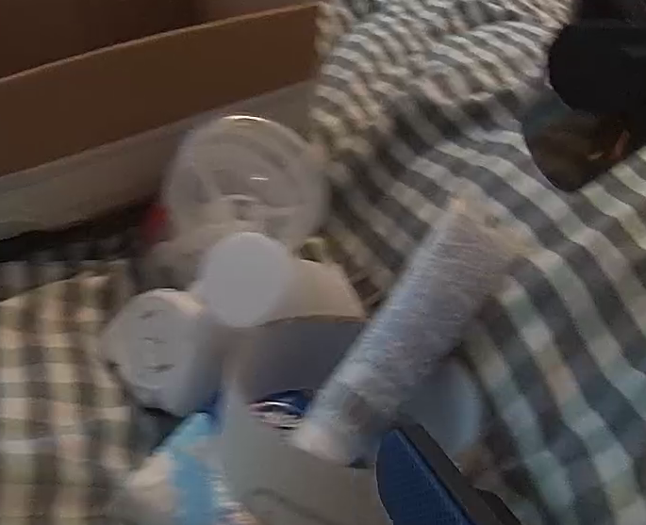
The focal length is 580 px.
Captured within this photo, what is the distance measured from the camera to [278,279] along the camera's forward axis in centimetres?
18.8

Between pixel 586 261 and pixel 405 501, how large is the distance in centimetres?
12.9

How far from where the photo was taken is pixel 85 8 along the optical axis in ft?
1.212

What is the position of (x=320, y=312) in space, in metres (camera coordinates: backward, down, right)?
(-0.221, 0.019, -0.001)

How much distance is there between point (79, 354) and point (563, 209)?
19.9cm

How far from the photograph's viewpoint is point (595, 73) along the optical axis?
113mm

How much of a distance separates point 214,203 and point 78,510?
130 millimetres

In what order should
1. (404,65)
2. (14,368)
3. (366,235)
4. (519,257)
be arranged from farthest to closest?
(404,65) → (366,235) → (519,257) → (14,368)

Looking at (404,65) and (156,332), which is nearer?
(156,332)

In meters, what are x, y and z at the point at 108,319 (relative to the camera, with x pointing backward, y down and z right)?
(-0.240, 0.025, -0.093)

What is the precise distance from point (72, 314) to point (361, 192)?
16.5 cm

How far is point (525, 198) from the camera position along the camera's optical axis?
0.230m

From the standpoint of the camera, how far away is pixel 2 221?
0.809 ft

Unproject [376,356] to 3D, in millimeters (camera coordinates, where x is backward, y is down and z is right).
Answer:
(-161, 26, 16)

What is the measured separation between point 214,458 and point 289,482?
0.122 feet

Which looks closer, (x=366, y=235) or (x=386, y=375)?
(x=386, y=375)

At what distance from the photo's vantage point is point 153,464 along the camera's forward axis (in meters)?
0.167

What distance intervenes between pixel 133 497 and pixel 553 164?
15.0 centimetres

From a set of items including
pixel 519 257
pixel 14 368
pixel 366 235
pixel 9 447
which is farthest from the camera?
pixel 366 235

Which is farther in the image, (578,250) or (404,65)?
(404,65)

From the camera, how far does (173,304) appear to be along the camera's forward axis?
210mm

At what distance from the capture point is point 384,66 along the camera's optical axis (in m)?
0.393

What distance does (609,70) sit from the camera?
11.1 centimetres
